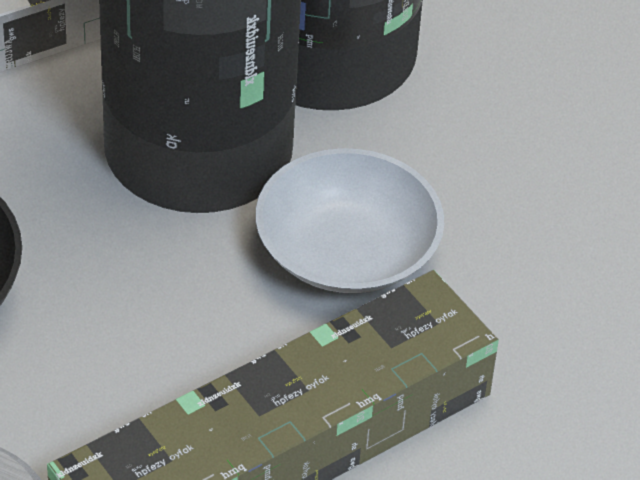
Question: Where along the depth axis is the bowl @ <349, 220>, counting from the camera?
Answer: About 1110 mm

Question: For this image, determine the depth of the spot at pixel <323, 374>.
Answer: About 1005 mm

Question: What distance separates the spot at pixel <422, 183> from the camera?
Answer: About 1102 mm

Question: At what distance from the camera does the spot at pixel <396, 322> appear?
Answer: About 1025 mm

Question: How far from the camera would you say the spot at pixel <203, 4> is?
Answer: About 1018 mm

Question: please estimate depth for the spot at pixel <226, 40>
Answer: About 1036 mm

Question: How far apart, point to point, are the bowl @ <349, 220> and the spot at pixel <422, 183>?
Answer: About 37 mm

